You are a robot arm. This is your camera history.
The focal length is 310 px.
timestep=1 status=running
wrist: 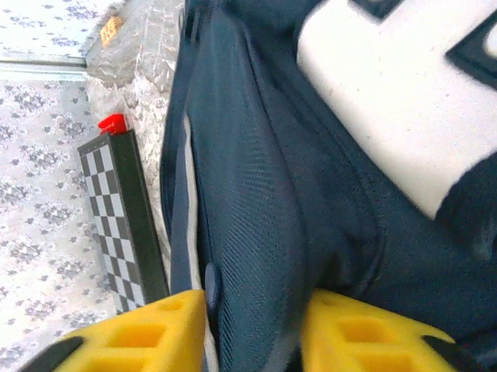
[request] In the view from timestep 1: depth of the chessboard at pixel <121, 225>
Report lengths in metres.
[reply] 0.524 m
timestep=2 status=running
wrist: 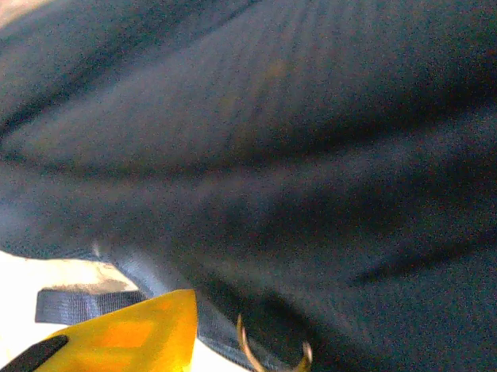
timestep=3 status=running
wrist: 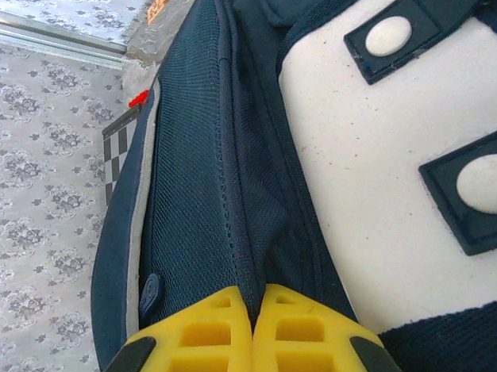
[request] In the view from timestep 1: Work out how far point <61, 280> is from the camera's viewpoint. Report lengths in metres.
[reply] 0.613 m
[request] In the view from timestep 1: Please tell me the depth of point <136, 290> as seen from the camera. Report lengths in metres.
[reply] 0.535 m
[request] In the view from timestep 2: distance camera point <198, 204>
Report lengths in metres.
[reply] 0.207 m
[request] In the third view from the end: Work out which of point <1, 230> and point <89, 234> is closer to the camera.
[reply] point <1, 230>
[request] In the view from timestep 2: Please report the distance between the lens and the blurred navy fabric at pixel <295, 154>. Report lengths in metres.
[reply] 0.202 m
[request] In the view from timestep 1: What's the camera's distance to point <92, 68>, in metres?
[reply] 0.587 m
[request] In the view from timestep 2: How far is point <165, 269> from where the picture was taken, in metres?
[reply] 0.200 m
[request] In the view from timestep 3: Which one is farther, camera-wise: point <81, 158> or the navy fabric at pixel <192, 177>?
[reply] point <81, 158>
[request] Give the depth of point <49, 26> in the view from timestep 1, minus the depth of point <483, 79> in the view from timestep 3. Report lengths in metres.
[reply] 0.423 m
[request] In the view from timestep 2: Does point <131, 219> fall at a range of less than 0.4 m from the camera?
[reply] yes
